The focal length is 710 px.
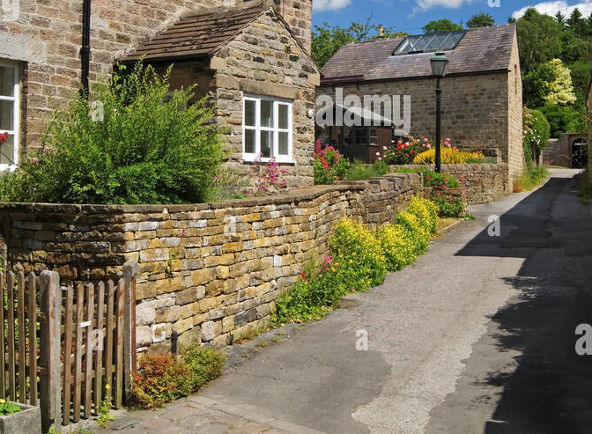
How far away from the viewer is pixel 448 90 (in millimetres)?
29151

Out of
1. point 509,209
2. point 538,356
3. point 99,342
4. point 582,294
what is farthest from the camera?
point 509,209

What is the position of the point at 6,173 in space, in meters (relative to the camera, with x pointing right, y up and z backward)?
(-3.92, 0.62, -10.07)

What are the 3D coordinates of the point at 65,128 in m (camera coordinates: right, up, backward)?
(-2.95, 1.15, -9.38)

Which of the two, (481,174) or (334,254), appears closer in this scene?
(334,254)

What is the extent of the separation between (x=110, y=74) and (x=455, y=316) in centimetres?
744

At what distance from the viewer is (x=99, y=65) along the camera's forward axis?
12741 mm

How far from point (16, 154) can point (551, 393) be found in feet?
28.5

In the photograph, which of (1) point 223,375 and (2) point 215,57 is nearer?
(1) point 223,375

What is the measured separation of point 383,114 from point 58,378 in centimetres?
2447

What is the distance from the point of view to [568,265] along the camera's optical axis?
1266 centimetres

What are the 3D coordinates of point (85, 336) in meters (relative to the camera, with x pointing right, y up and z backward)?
(-1.95, -1.10, -6.95)

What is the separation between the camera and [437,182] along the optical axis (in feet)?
60.9

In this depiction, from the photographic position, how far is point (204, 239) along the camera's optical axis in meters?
8.82

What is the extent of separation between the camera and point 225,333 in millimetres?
9225

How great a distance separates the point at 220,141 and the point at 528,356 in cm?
512

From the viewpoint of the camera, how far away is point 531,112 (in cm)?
4182

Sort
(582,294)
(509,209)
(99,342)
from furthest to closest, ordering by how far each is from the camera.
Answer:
(509,209), (582,294), (99,342)

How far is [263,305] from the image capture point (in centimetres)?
1007

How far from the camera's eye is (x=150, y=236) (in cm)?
797

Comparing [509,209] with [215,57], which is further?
[509,209]

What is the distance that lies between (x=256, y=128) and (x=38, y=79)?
364 centimetres

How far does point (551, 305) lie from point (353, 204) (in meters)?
4.48
